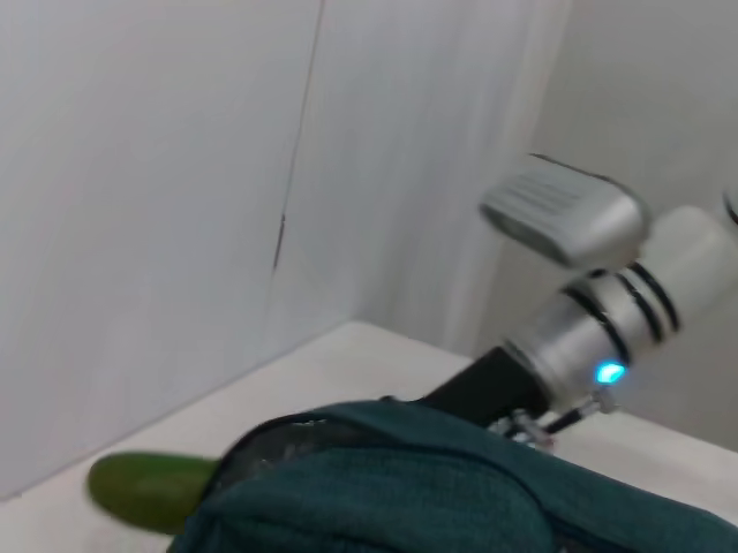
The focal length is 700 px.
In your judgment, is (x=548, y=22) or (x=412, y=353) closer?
(x=412, y=353)

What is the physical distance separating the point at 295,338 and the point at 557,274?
97.2cm

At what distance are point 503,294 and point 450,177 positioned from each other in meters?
0.64

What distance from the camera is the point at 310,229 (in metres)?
0.66

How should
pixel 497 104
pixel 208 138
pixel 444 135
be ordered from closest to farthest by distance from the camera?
pixel 208 138, pixel 444 135, pixel 497 104

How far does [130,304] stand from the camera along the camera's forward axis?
452mm

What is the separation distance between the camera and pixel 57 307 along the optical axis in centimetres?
39.3

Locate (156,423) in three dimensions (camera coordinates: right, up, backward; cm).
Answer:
(-15.4, -10.8, -52.8)

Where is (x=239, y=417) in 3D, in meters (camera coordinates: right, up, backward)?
(-0.099, -0.112, -0.568)

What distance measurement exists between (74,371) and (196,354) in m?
0.13

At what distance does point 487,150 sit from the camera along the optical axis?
1160 mm

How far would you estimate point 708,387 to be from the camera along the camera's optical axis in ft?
4.84

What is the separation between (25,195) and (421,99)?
1.760 feet

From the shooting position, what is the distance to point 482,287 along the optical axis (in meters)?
1.50

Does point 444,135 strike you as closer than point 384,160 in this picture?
No

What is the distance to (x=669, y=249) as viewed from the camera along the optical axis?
442 millimetres

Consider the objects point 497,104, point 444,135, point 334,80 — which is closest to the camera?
point 334,80

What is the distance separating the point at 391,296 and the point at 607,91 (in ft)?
2.60

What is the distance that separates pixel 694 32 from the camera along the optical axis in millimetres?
1370

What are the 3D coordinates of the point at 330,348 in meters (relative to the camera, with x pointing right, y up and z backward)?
(-0.034, -0.074, -0.756)

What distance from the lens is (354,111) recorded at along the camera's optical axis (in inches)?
25.86

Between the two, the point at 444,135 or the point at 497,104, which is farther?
the point at 497,104

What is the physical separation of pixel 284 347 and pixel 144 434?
20.8 centimetres
